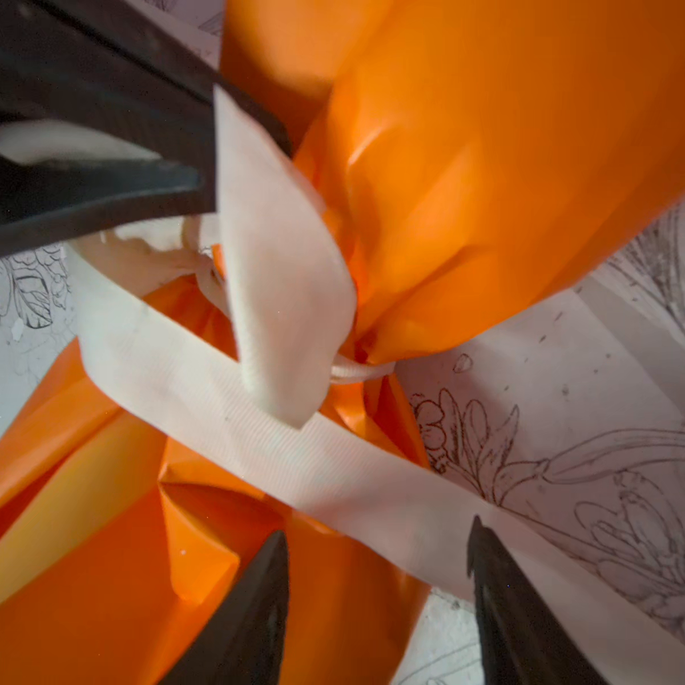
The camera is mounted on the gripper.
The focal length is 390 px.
the orange wrap at pixel (69, 576) up/down offset (gripper frame): Down: 0.2 cm
gripper lateral delta to the orange wrap at pixel (69, 576): Left: 7.2 cm
lens-to-orange wrap at pixel (69, 576) distance: 9.1 cm
